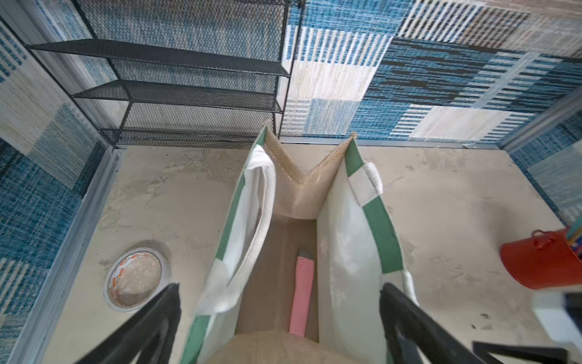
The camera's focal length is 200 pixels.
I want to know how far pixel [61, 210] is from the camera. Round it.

Roughly 39 cm from the viewpoint.

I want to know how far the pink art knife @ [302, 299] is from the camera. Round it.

Roughly 36 cm from the viewpoint.

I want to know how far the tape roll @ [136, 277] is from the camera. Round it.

Roughly 35 cm from the viewpoint.

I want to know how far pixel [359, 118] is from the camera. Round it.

Roughly 57 cm from the viewpoint.

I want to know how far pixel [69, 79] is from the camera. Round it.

Roughly 38 cm from the viewpoint.

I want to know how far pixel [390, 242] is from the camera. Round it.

Roughly 21 cm from the viewpoint.

